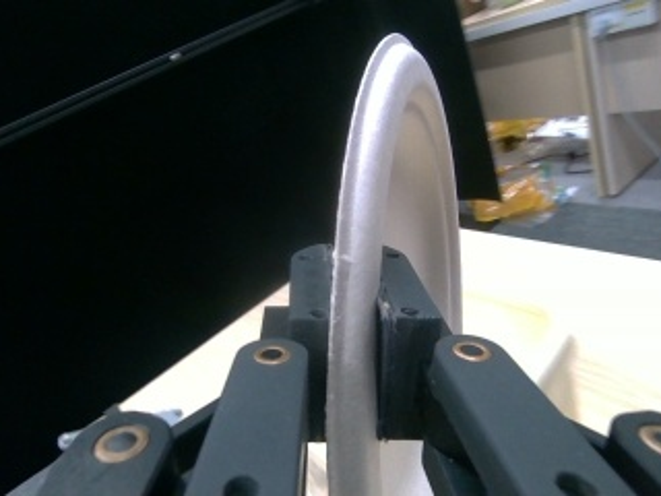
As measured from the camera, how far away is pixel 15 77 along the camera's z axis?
0.948 meters

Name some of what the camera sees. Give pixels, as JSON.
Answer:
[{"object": "plate", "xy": [397, 197]}]

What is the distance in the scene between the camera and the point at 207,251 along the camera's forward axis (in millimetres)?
1254

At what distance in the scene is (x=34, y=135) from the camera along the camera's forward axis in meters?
0.982

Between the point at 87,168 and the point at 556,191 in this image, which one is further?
the point at 556,191

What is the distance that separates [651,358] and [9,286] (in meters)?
1.159

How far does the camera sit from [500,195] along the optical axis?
1786mm

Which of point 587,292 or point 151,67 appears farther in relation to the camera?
point 151,67

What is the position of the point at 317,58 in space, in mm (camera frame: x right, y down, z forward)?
(-43, -584, 1385)

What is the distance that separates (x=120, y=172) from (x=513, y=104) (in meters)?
1.508

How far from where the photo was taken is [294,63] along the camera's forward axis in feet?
4.396

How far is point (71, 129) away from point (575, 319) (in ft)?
3.575

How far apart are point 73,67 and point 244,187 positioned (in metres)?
0.517

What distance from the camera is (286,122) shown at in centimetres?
135.1

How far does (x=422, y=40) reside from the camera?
1593 mm

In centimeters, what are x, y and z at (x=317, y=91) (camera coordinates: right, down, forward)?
(-4.4, -48.6, 139.7)

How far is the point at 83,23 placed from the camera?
39.83 inches

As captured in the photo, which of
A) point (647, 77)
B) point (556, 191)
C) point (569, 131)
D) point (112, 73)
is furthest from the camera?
point (569, 131)
